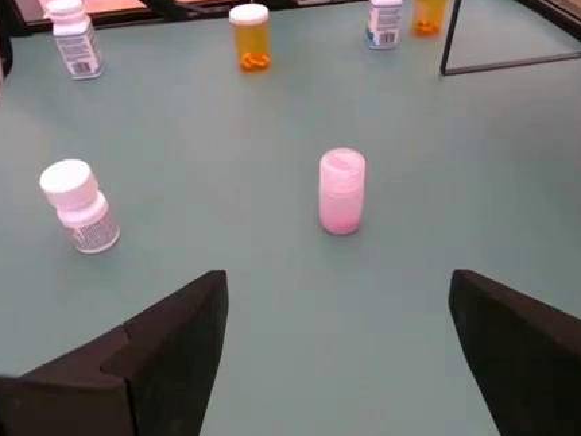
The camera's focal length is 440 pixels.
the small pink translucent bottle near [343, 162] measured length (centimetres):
6.6
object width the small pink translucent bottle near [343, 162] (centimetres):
3.1
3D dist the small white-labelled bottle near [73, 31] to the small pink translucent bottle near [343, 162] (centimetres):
38.4
